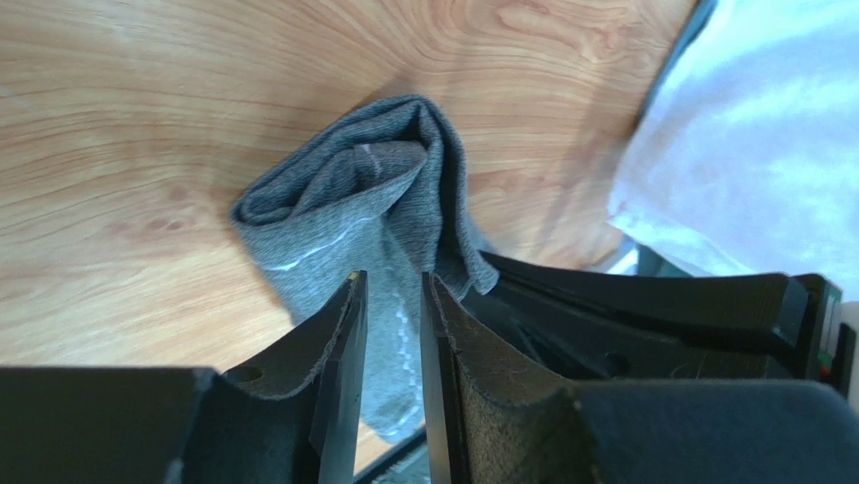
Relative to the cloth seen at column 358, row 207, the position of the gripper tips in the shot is lower.
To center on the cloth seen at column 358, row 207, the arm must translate left.
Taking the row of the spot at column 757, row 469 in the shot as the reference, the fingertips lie above it.
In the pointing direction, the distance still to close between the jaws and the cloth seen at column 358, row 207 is 2.8 centimeters.
